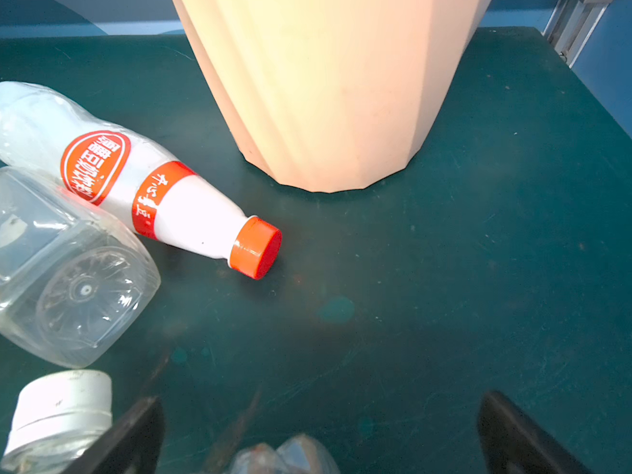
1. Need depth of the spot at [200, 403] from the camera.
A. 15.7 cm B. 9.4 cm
A
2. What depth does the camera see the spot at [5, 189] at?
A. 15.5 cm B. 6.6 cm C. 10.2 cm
A
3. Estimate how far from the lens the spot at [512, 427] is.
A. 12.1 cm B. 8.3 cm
B
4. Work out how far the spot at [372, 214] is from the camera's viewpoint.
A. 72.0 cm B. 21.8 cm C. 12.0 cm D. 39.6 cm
B
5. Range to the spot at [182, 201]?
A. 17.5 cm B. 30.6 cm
A
